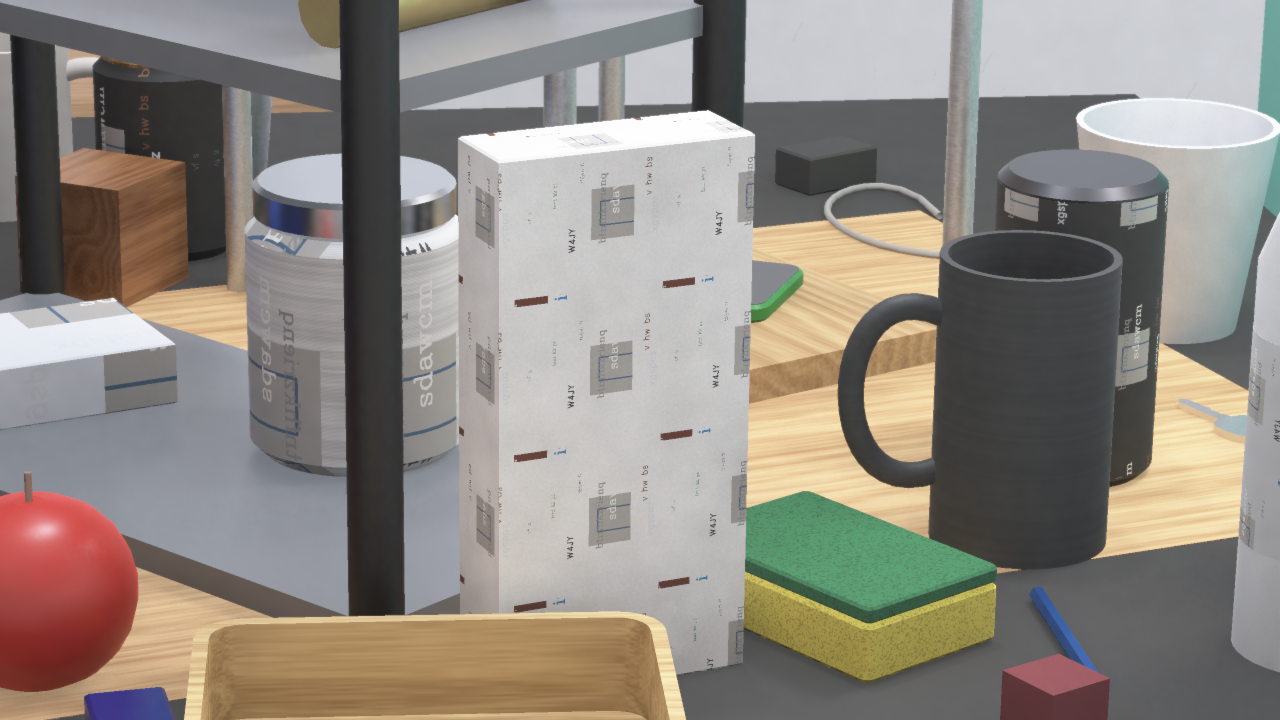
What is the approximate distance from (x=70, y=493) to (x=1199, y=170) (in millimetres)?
511

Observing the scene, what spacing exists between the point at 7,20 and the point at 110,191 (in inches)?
12.19

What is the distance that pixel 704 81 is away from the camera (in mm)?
1250

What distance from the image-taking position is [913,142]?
6.091 feet

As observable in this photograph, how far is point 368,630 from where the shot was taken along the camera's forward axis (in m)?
1.12

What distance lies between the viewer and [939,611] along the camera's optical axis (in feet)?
3.86

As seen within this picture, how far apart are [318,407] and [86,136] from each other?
58.7 cm

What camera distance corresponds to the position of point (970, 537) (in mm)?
1269

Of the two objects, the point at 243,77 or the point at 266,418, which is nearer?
the point at 243,77

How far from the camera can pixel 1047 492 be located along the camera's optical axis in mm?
1256

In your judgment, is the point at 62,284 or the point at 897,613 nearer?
the point at 897,613

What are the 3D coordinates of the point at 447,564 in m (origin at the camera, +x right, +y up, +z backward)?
(-0.069, -0.073, -1.233)

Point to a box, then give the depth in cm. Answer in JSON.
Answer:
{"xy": [608, 374], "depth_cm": 112.3}

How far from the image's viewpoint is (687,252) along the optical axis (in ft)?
3.68

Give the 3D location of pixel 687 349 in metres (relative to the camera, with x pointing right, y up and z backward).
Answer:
(0.016, 0.003, -1.133)

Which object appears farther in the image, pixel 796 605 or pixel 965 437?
pixel 965 437

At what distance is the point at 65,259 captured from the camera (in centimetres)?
156.0

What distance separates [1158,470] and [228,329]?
0.42 m
